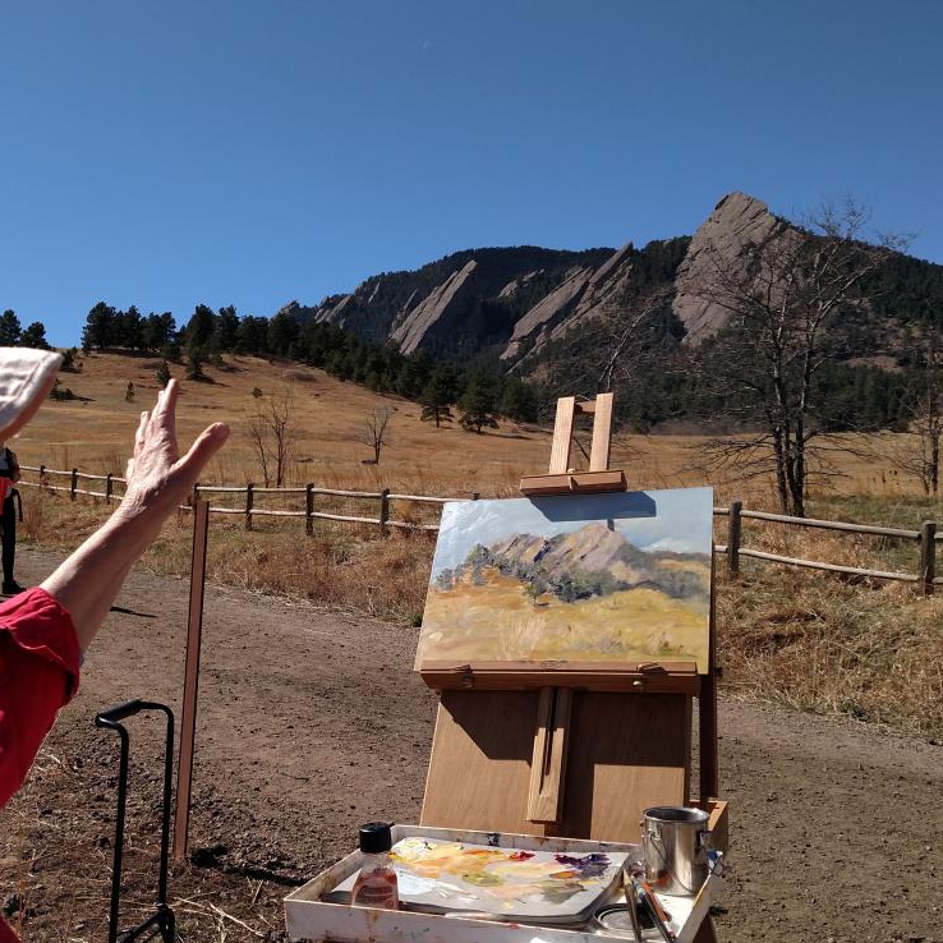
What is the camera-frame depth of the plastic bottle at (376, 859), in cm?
239.5
